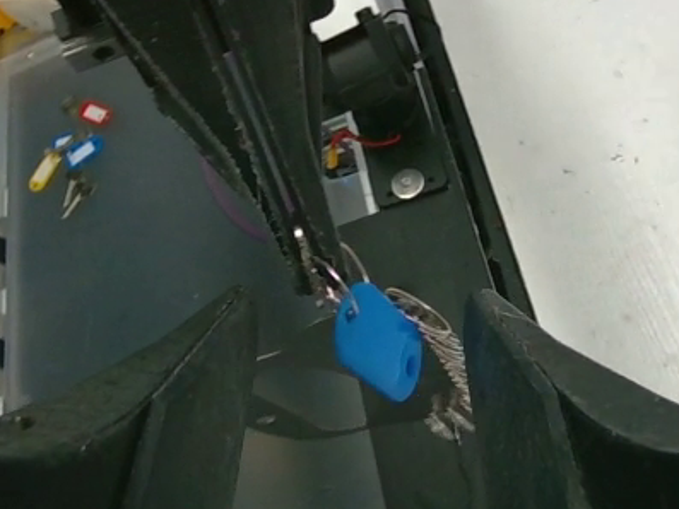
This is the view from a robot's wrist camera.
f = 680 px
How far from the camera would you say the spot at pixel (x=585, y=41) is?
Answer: 60.8 cm
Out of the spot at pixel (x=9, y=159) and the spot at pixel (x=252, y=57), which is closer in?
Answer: The spot at pixel (x=252, y=57)
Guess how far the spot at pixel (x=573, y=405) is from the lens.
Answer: 8.0 cm
